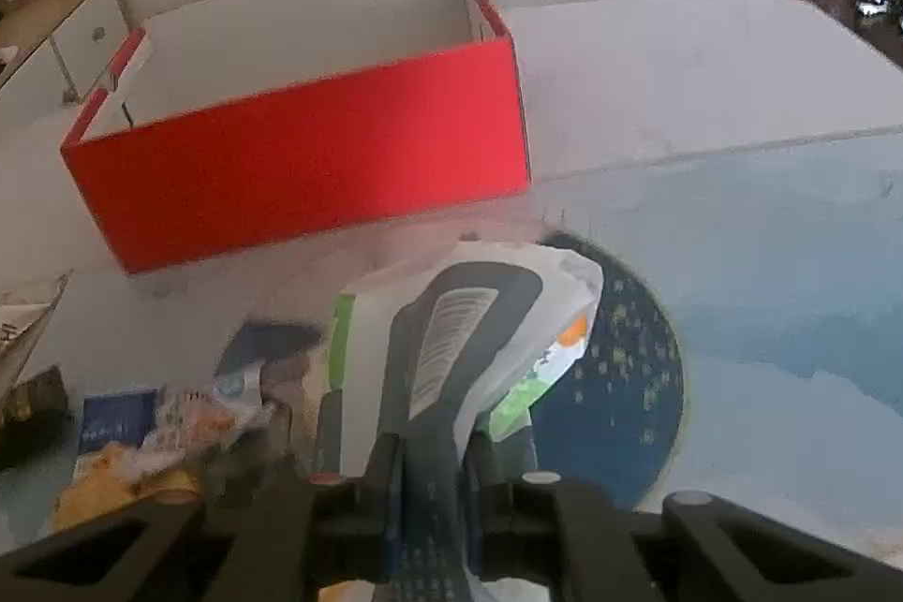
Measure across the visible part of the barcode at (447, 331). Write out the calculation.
Physical span ≈ 2.6 cm
Endpoints: (411, 394), (473, 288)
Span in pixels = √((473 - 411)² + (394 - 288)²) = 123 px
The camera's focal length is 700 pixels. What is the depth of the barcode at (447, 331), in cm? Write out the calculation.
Depth = focal length · physical span / span in pixels = 700 · 2.6 / 123 = 14.8 cm
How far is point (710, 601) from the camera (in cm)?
6.8
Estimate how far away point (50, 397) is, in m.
0.356
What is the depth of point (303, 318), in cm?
39.3
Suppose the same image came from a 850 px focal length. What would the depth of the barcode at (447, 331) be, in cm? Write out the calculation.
Depth = focal length · physical span / span in pixels = 850 · 2.6 / 123 = 18.0 cm
